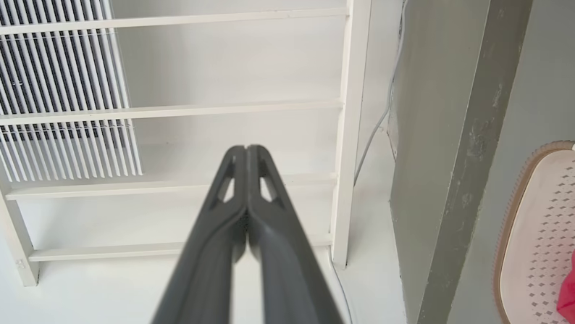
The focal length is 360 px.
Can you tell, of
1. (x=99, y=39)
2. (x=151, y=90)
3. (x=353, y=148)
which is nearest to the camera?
(x=99, y=39)

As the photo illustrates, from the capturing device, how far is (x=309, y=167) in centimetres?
112.1

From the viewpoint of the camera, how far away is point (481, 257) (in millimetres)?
827

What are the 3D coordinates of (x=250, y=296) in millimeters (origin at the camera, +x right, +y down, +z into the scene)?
(-95, 345, 948)

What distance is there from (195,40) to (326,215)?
61.7cm

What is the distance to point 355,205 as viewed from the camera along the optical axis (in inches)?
42.78

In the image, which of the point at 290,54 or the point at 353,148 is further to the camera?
the point at 290,54

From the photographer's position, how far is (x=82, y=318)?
94.2 centimetres

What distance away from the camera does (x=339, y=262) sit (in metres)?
1.026

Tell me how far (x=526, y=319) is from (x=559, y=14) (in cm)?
44.7

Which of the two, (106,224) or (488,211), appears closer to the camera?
(488,211)

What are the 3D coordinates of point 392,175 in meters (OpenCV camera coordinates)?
(0.298, 0.036, 1.069)

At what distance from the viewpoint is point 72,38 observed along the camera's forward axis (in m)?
0.706

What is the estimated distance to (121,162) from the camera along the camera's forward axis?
91.1 centimetres

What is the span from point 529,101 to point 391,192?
1.603 feet

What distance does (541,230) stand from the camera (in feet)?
1.734

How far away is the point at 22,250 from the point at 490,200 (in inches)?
44.75

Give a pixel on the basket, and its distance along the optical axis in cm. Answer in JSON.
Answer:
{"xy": [540, 230], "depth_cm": 52.9}
